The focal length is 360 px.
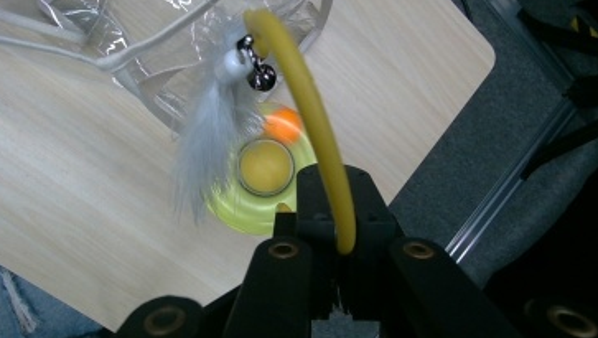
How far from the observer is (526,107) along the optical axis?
1270 millimetres

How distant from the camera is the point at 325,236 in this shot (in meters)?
0.084

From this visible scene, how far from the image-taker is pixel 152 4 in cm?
40.2

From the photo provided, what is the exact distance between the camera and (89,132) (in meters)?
0.400

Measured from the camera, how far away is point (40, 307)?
0.428 m

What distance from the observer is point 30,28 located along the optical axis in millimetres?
342

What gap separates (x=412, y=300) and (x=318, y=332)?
1.247 m

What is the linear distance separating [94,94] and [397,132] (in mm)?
372

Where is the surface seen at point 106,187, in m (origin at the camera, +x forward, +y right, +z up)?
(0.408, -0.220, -0.021)

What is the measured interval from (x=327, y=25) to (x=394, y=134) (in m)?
0.165

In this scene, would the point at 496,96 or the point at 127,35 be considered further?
the point at 496,96

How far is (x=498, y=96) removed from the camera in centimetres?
124.2

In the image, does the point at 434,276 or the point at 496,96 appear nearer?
the point at 434,276

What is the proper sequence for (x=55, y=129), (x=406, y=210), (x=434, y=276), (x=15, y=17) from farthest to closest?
(x=406, y=210) → (x=55, y=129) → (x=15, y=17) → (x=434, y=276)

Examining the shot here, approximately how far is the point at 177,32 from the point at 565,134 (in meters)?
1.426

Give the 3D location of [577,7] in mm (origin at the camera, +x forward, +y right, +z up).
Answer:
(1262, 987, 572)

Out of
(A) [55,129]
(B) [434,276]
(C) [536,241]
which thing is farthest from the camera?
(C) [536,241]

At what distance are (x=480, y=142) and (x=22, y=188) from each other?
1271 mm

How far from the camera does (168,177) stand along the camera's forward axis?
0.421 meters

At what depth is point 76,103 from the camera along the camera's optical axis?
0.394 metres

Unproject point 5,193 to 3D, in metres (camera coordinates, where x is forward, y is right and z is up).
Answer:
(0.387, -0.319, -0.027)

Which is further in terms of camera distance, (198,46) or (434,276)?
(198,46)

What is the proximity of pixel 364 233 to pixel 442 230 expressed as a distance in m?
1.279
